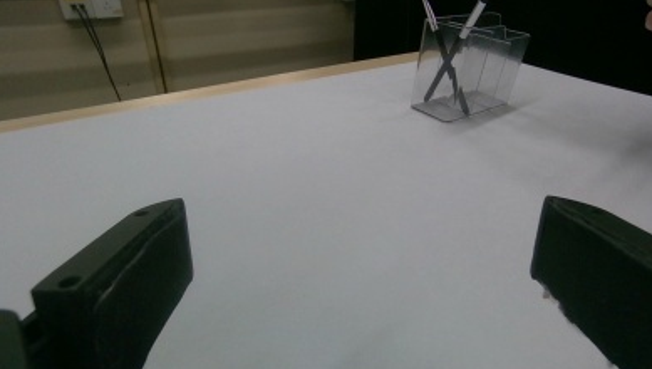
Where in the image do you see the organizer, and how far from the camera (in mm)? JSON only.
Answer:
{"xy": [470, 66], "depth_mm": 383}

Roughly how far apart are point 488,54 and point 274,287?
0.341 meters

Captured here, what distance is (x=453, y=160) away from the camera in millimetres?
343

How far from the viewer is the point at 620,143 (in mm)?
388

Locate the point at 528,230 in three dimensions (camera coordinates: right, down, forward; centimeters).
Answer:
(14.6, 3.3, 26.1)

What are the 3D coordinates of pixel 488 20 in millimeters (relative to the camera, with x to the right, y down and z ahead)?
(200, -201, 447)

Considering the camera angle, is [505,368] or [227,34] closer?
[505,368]

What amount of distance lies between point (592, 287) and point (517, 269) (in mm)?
170

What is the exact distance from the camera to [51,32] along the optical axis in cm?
115.7

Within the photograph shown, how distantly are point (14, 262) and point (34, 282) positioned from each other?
2.6 centimetres

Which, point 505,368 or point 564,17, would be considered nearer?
point 505,368

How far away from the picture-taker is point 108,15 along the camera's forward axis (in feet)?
4.016

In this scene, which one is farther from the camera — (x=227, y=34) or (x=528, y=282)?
(x=227, y=34)

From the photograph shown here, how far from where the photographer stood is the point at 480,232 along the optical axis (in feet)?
0.844

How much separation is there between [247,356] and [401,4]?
4.610 ft

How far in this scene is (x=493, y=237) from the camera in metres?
0.253

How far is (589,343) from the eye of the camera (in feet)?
0.615

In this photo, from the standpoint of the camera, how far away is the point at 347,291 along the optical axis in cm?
20.9
